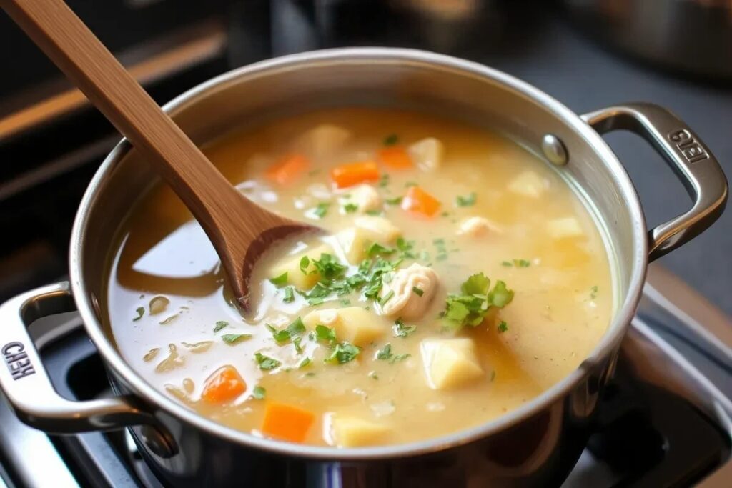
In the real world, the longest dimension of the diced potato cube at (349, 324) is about 0.036 meters.
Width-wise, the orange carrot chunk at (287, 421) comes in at 0.019 meters.
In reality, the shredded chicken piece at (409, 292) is 0.019 meters wide.
